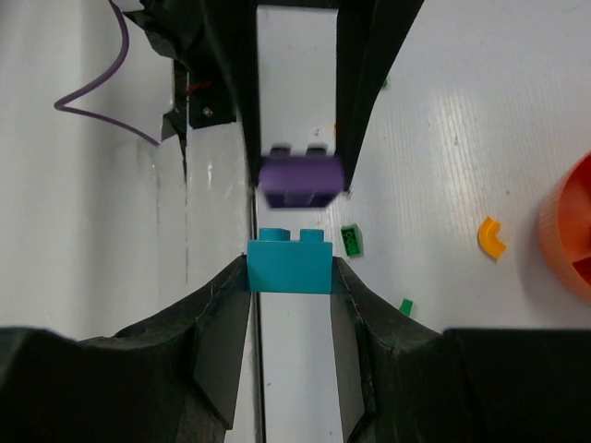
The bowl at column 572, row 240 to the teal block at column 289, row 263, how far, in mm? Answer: roughly 322 mm
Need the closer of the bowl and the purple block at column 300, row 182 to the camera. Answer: The closer one is the purple block.
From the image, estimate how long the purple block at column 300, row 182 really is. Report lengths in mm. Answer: Roughly 32 mm.
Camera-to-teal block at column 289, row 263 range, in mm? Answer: The depth is 131 mm.
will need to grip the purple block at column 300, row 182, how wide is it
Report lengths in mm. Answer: About 22 mm.
